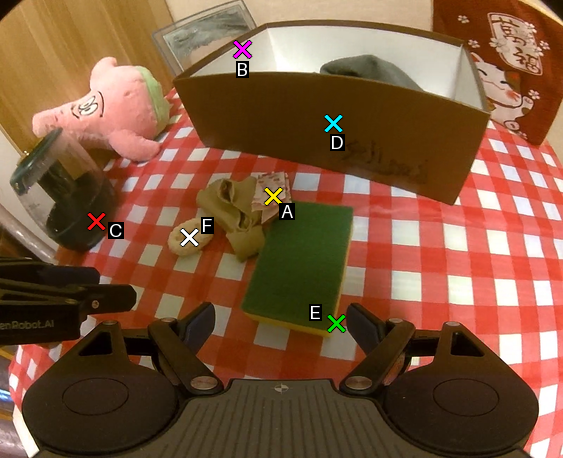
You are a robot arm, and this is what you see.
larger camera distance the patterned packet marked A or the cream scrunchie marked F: cream scrunchie
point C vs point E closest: point E
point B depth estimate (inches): 13.2
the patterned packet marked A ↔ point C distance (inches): 9.8
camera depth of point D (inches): 8.8
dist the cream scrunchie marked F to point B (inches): 12.4
